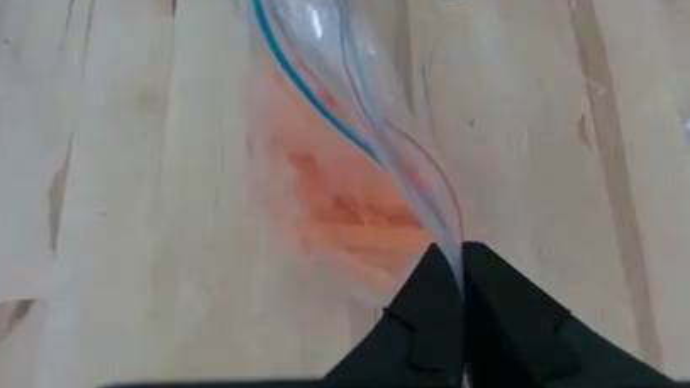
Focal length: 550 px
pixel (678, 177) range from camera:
262 millimetres
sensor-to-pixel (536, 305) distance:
77 millimetres
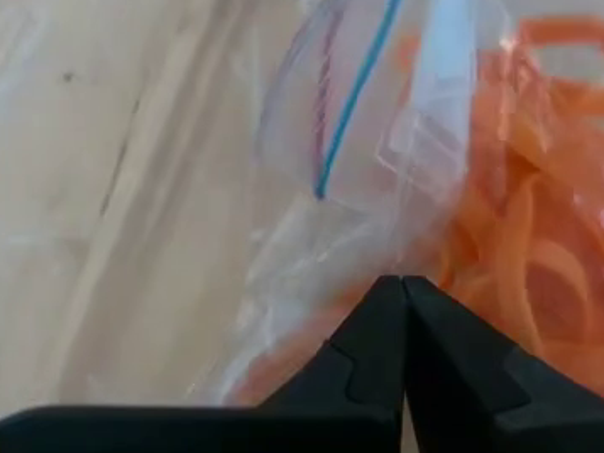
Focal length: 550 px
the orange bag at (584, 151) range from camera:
118 millimetres
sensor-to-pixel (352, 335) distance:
76 millimetres
